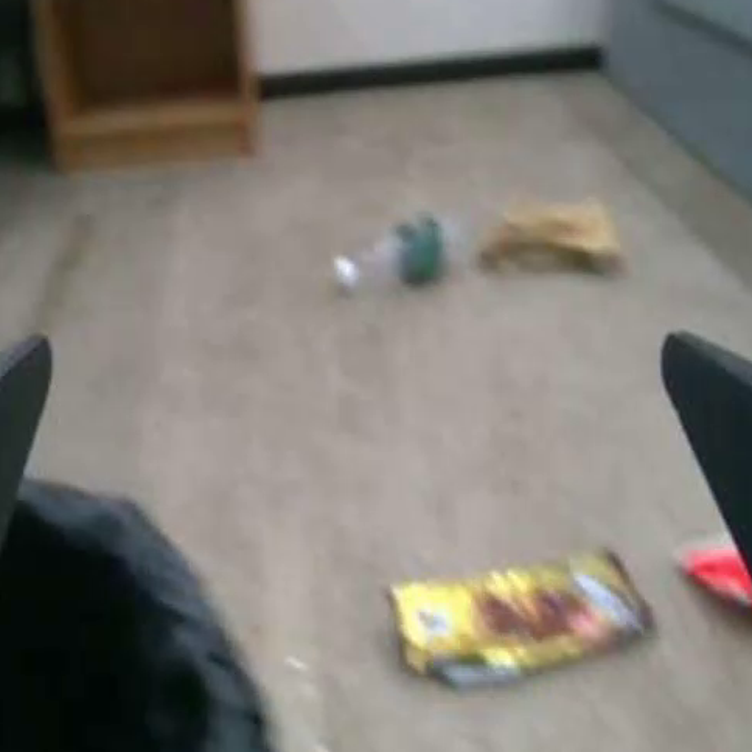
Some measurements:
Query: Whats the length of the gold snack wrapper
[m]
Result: roughly 0.205m
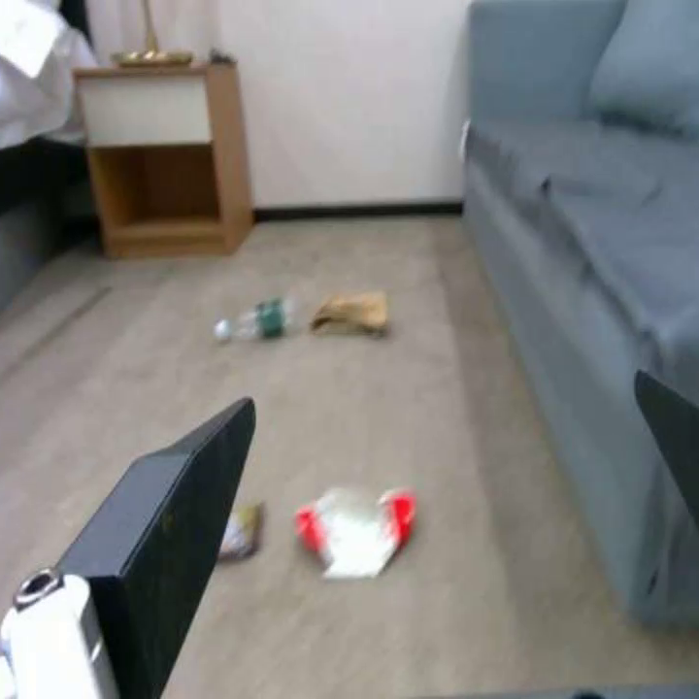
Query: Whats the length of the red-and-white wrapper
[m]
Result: roughly 0.146m
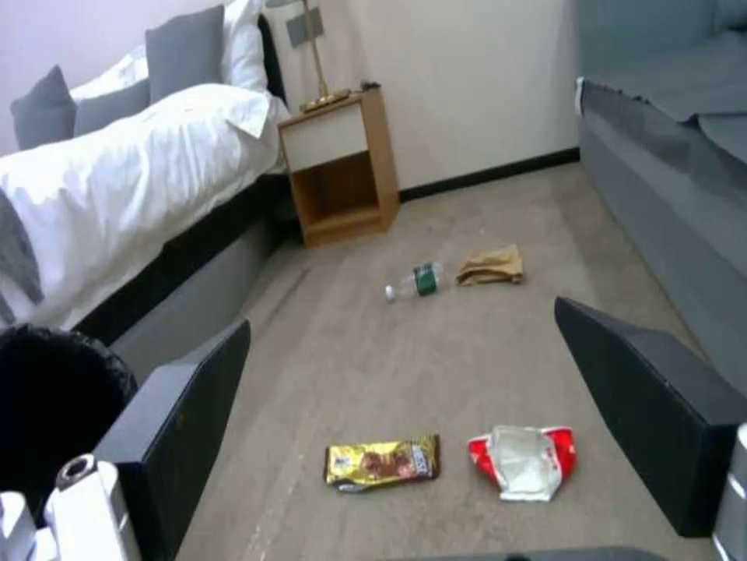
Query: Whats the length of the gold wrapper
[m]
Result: roughly 0.205m
